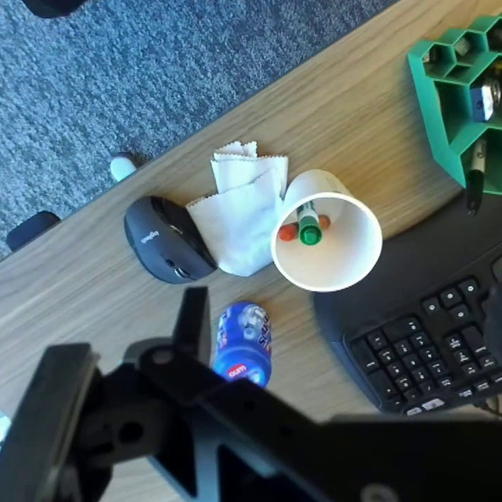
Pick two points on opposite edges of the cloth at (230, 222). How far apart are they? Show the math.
Physical size ~ 13.3 cm
Edge pixels: (222, 269), (246, 143)
Apparent size = sqrt((246 - 222)**2 + (269 - 143)**2) = 128 px
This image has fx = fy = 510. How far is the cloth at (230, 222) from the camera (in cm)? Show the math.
Distance = focal length * physical size / apparent size = 510 * 13.3 / 128 = 53.0 cm
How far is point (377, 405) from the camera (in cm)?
56.7
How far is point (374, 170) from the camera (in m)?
0.493
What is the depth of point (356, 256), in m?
0.443
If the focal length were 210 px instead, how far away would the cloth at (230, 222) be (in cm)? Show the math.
Distance = focal length * physical size / apparent size = 210 * 13.3 / 128 = 21.8 cm
